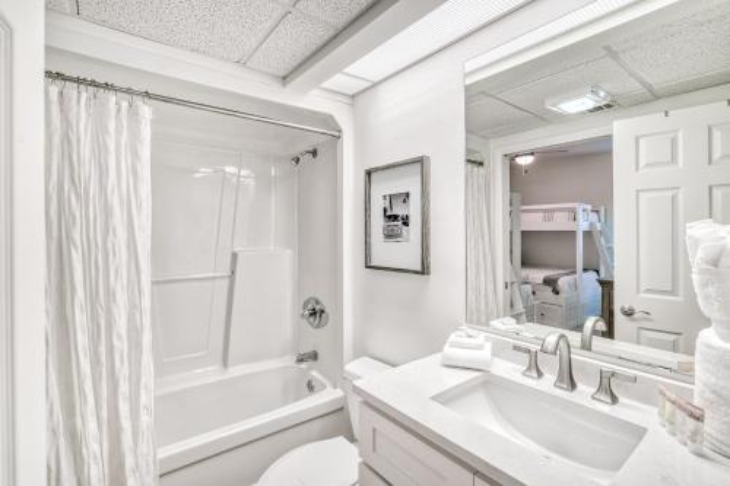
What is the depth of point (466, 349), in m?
1.32
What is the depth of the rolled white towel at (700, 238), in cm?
85.0
